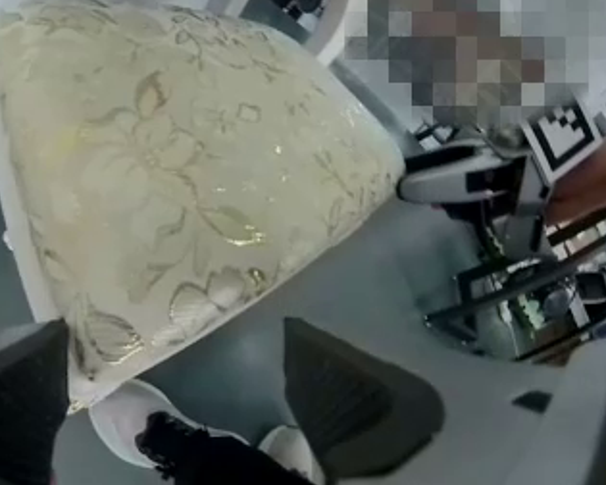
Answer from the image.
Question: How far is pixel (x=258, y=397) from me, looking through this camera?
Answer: Pixel (x=258, y=397) sits about 55.0 cm away.

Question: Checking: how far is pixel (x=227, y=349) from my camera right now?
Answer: Its depth is about 54.7 cm.

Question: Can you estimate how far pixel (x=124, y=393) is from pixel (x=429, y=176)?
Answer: The distance is about 48.2 cm.

